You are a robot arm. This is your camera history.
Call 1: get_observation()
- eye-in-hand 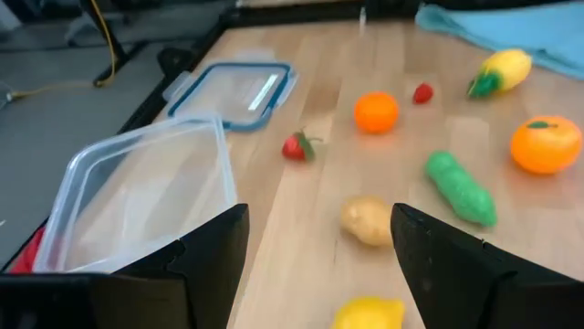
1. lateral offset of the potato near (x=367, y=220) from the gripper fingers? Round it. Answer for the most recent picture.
5 cm right.
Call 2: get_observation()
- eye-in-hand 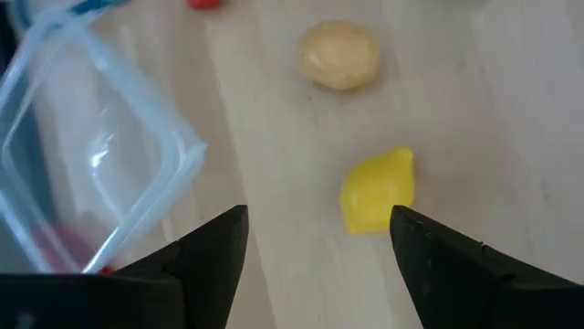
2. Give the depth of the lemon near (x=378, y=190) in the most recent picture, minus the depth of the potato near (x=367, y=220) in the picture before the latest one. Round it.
-8 cm.
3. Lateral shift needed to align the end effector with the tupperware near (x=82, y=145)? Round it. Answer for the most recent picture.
23 cm left.
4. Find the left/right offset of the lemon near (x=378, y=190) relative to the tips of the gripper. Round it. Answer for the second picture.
4 cm right.
